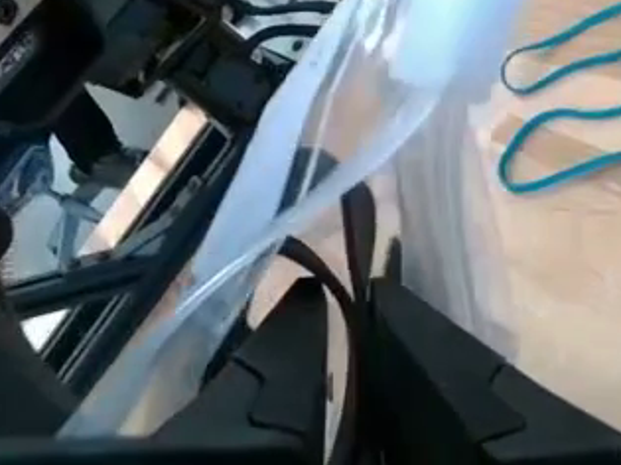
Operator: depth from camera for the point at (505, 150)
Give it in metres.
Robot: 0.279 m
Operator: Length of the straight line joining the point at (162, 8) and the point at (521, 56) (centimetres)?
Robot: 20.2 cm
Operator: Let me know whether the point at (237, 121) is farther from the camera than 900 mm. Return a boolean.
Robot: false
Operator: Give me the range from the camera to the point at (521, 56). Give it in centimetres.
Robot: 30.0 cm
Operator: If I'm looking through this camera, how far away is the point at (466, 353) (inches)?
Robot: 3.0 in
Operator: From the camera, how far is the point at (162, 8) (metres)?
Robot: 0.362 m
